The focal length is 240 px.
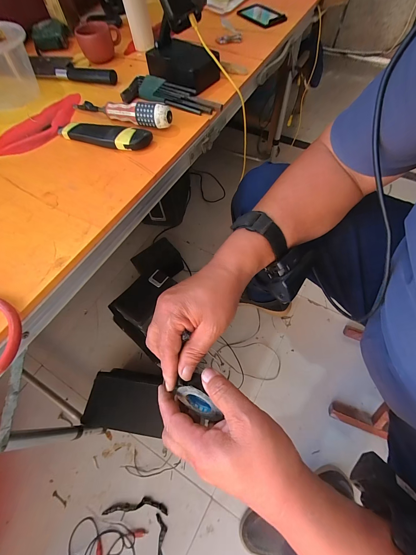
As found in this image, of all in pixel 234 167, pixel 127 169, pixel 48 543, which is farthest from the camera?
pixel 234 167

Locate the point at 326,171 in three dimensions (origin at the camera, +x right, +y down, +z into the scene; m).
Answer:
(0.131, -0.117, 0.267)

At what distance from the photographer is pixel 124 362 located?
0.734 meters

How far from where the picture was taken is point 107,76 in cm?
43.8

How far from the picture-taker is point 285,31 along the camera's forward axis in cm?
51.2

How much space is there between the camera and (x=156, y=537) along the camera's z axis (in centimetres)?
54.3

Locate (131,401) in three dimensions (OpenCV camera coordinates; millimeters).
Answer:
(-174, 284, 552)

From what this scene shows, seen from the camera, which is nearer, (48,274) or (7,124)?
(48,274)

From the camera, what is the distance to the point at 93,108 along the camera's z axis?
1.308ft

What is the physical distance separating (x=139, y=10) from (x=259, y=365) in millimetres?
894

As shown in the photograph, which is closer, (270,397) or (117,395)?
(117,395)

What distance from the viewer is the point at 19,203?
1.045ft

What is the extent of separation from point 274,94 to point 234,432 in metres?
0.869

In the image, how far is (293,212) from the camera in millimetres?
270

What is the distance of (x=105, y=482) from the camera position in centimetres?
59.6

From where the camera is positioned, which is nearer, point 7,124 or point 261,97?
point 7,124

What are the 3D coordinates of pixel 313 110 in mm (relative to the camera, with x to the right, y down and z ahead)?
(551, -870, 1255)

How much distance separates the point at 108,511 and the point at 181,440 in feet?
1.906

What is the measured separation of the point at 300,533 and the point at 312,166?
12.99 inches

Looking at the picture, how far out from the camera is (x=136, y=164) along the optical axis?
1.134 ft

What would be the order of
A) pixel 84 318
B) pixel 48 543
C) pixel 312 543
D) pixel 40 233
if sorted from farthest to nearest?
pixel 84 318 > pixel 48 543 > pixel 40 233 > pixel 312 543

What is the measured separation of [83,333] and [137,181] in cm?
61.0

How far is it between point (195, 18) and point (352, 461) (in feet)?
3.154
